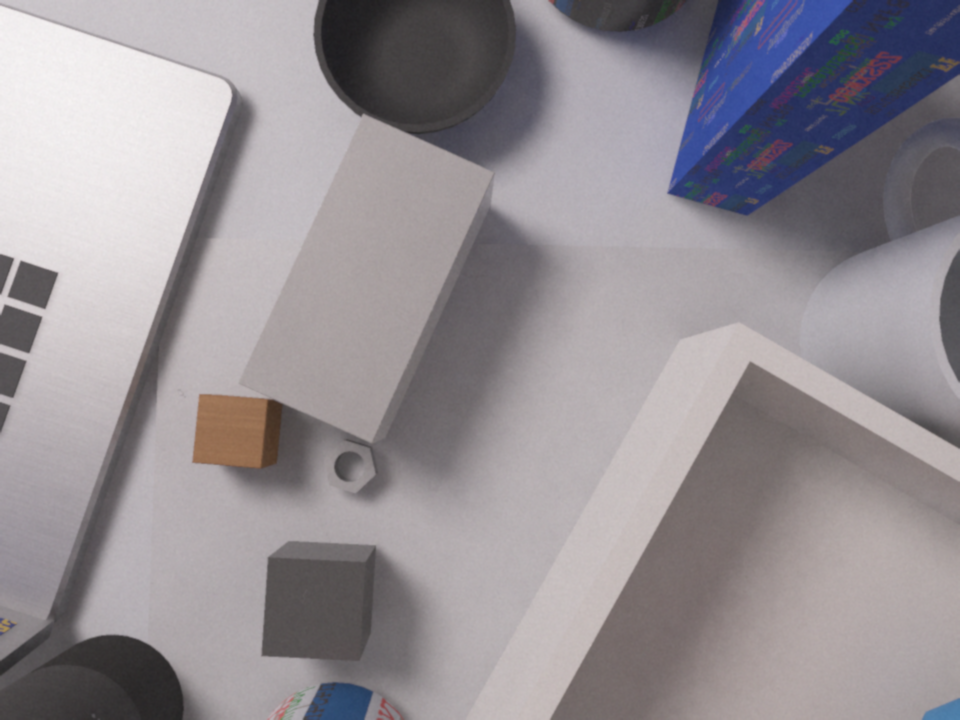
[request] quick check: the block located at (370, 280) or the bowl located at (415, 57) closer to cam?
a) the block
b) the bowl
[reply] a)
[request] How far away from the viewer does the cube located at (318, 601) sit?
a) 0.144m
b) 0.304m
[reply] b)
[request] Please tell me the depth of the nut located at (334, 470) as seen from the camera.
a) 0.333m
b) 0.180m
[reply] a)
